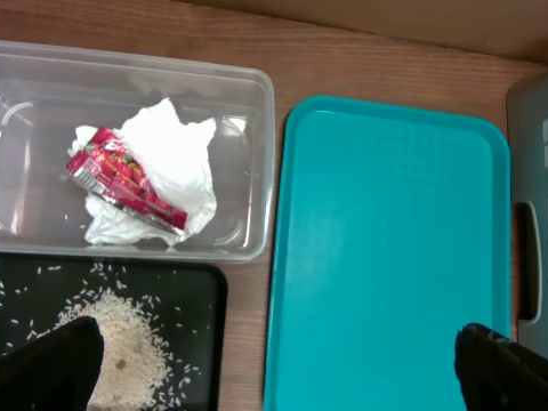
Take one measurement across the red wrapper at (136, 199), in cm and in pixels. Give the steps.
Real size ≈ 11.4 cm
Edges: (84, 148), (165, 228)
Apparent size = √((165 - 84)² + (228 - 148)²) = 114 px
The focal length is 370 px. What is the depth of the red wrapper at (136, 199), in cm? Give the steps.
Depth = focal length · real size / apparent size = 370 · 11.4 / 114 = 37.0 cm
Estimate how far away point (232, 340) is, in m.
0.426
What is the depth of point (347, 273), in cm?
45.4
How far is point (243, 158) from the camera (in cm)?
45.0
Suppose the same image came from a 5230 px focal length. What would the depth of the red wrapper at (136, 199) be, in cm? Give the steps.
Depth = focal length · real size / apparent size = 5230 · 11.4 / 114 = 523.0 cm
